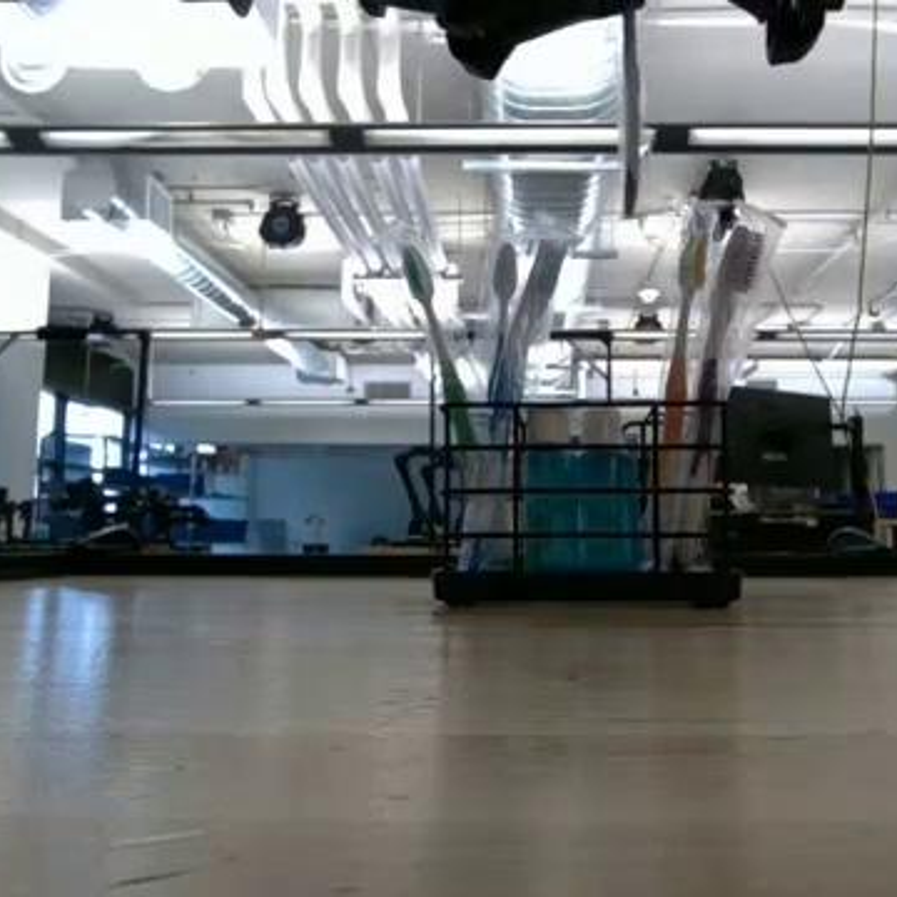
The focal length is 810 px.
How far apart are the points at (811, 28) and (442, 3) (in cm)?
19.9
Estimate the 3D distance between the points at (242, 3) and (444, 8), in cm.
10.8
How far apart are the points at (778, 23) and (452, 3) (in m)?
0.190
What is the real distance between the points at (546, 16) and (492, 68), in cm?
7.5
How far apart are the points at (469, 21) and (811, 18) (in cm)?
18.5
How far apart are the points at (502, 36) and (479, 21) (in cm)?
1.8
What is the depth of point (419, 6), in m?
0.416
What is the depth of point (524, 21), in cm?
42.2
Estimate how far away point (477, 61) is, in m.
0.478
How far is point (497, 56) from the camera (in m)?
0.475
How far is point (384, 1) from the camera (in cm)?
41.8
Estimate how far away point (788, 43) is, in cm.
44.6
